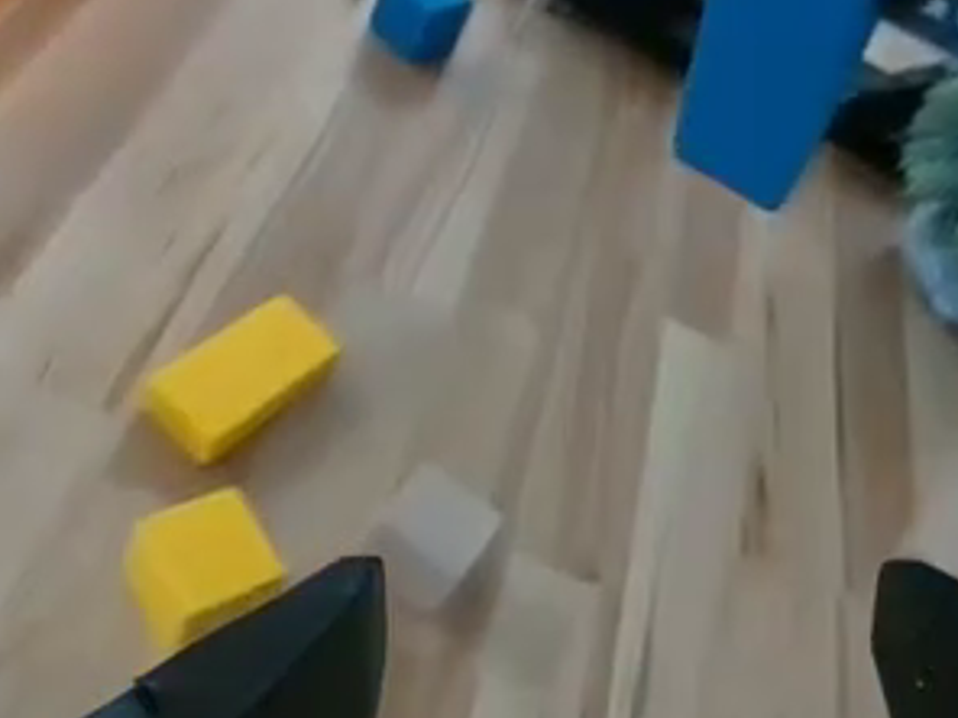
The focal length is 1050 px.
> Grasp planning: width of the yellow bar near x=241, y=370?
roughly 3.2 centimeters
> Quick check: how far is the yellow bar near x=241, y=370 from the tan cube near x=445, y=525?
roughly 8.3 centimeters
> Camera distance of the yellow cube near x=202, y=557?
roughly 27.6 centimeters
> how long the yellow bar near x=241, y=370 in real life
roughly 6.3 centimeters
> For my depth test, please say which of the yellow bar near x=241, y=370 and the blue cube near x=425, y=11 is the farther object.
the blue cube
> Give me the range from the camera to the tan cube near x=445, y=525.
roughly 31.5 centimeters
